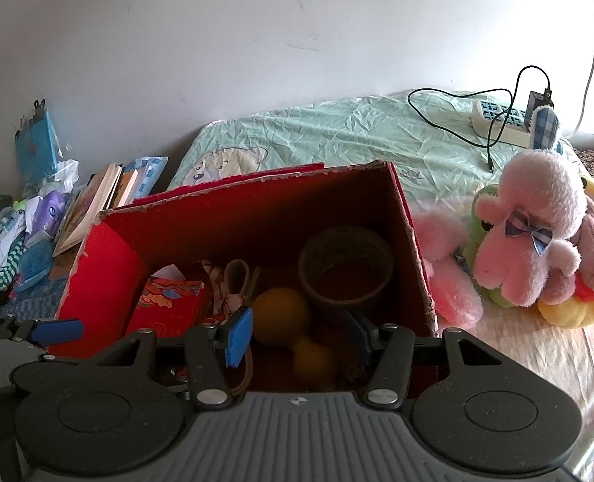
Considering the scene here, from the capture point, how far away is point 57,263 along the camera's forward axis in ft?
1.450

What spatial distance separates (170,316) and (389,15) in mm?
580

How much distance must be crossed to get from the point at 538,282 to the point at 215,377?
225 millimetres

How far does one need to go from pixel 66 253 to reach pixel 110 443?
0.589 meters

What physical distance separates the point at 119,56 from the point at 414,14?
0.608 meters

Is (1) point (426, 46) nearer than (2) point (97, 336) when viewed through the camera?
No

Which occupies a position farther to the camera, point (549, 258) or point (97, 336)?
point (97, 336)

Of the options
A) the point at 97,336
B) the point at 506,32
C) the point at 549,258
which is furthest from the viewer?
the point at 506,32

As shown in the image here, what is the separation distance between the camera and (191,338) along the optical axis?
82mm

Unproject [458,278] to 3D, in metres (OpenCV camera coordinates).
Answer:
(0.133, 0.031, 0.214)

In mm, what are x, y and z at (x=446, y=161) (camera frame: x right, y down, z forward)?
(218, -116, 373)

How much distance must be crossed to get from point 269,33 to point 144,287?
48.1 centimetres

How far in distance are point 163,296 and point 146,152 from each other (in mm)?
542

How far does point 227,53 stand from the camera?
0.474 m

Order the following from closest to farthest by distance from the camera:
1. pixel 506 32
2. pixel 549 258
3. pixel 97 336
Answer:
pixel 549 258 → pixel 97 336 → pixel 506 32

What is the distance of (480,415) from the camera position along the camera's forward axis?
4.3 centimetres

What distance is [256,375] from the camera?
241 mm

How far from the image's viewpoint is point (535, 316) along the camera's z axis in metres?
0.217

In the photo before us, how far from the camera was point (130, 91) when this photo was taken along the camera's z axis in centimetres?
52.4

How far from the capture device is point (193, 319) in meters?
0.255

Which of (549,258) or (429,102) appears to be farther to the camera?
(429,102)

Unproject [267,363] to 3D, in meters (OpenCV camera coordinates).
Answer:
(-0.026, 0.110, 0.244)

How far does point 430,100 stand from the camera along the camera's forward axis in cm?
48.0
